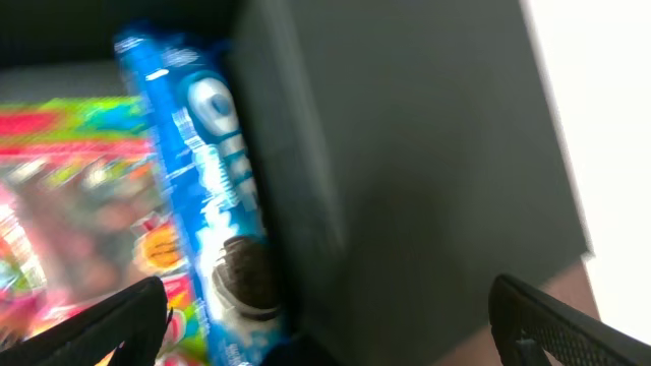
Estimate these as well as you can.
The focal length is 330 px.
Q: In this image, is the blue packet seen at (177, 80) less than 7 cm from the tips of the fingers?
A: no
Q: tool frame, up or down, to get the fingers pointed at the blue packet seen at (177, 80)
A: up
